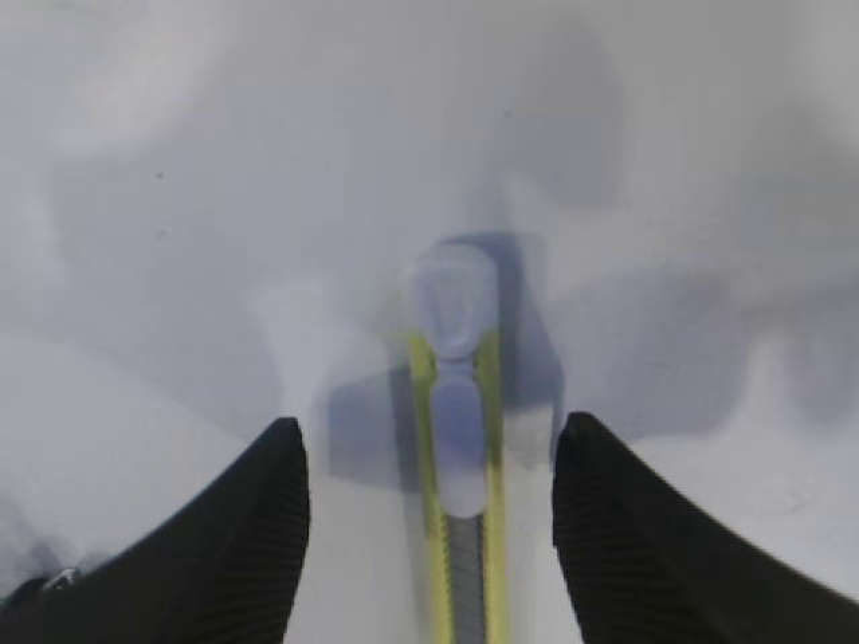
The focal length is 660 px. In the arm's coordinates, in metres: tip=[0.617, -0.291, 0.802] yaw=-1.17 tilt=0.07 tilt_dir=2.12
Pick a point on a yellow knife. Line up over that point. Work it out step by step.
Yellow knife: pixel (457, 535)
Going straight down, the gripper lands at: (426, 434)
Offset right in the picture ≈ 0.007 m
Offset up in the picture ≈ -0.018 m
Picture right, in the arm's axes = (cos(yaw), sin(yaw)) = (cos(-1.17), sin(-1.17)) = (0.390, -0.921)
Picture up, in the arm's axes = (-sin(yaw), cos(yaw)) = (0.921, 0.390)
Move = offset right · picture right + offset up · picture up = 0.007 · (0.390, -0.921) + (-0.018) · (0.921, 0.390) = (-0.014, -0.013) m
New position = tip + move = (0.617, -0.291) + (-0.014, -0.013) = (0.603, -0.304) m
Length of the move = √((-0.014)² + (-0.013)²) = 0.019 m
Lined up to begin with (within 0.02 m)? 0.019 < 0.02, so yes
